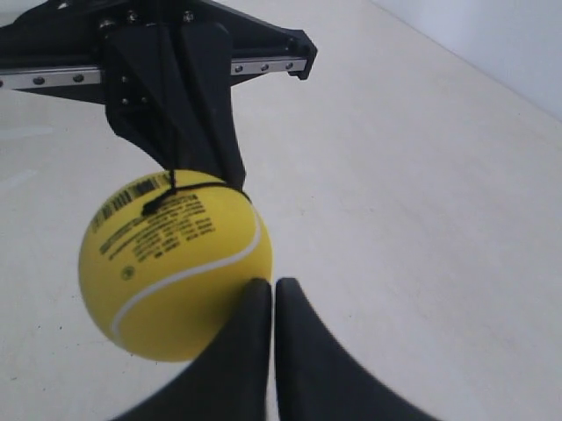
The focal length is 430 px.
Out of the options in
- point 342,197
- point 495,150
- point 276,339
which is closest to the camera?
point 276,339

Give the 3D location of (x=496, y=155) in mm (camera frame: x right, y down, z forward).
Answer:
(243, -41, 488)

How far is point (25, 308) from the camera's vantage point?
0.297 metres

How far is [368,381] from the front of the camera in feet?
0.229

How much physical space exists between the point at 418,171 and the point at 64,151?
0.363 m

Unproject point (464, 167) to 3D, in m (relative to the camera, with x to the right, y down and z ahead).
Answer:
(0.198, -0.026, 0.465)

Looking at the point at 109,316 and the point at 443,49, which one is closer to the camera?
the point at 109,316

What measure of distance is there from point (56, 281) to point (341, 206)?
0.240 m

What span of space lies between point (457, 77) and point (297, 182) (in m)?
0.377

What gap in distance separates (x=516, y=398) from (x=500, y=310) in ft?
0.220

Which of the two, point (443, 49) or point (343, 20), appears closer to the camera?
point (443, 49)

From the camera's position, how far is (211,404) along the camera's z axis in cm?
6.2

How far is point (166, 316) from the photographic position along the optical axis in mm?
109

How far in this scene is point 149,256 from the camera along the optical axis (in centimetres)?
10.6

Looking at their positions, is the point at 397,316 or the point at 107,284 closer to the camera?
the point at 107,284

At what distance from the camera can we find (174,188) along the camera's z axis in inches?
4.48

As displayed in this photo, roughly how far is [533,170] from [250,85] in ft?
1.170

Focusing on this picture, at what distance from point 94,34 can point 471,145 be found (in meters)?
0.446

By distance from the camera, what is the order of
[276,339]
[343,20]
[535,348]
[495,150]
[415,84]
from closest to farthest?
1. [276,339]
2. [535,348]
3. [495,150]
4. [415,84]
5. [343,20]

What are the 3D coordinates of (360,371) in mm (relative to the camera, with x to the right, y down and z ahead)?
(14, 30, 74)

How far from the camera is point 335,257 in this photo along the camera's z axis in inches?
13.82

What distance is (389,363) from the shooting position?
282 mm

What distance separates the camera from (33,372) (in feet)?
0.860
